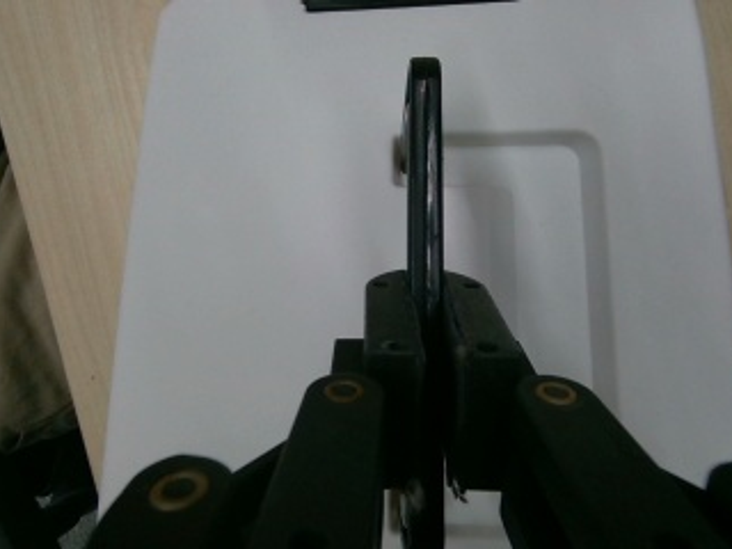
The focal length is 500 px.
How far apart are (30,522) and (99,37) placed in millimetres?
183

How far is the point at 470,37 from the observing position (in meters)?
0.154

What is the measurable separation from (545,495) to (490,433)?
17 millimetres

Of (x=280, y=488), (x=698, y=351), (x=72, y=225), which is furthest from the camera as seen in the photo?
(x=72, y=225)

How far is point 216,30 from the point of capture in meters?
0.164

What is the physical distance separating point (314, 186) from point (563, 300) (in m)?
0.084

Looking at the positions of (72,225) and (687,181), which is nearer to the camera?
(687,181)

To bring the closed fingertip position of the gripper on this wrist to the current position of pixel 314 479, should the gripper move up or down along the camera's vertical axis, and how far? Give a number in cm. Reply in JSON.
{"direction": "down", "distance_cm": 1.7}

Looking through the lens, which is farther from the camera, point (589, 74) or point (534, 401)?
point (589, 74)

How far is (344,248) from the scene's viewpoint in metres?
0.154

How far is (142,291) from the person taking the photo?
0.532ft

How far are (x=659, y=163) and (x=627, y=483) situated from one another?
0.397 ft

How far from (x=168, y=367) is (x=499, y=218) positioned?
11.4cm

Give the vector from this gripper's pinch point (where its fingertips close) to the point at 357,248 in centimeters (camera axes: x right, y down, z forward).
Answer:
(-1.3, -1.5, 4.1)

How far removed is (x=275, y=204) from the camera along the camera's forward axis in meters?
0.158

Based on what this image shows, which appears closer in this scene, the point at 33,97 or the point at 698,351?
the point at 698,351

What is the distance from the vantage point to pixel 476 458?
7.8 centimetres

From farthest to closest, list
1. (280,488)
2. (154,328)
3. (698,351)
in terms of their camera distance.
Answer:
(154,328)
(698,351)
(280,488)

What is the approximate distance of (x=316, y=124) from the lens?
15.8 centimetres

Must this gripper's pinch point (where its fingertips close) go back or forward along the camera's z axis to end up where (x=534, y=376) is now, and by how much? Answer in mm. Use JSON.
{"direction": "back", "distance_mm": 36}

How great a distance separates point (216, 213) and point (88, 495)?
35.9cm

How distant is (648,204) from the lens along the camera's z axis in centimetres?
14.5

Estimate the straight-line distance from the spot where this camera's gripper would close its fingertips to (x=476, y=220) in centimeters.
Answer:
5.3

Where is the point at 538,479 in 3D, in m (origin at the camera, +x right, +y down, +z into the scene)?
(0.022, 0.026, 0.063)

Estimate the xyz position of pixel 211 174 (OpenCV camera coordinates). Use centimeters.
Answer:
(-5.0, -3.2, 16.1)

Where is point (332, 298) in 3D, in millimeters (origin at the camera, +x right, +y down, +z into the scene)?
(-10, 7, 153)

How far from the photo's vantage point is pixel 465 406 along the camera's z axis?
0.251 feet
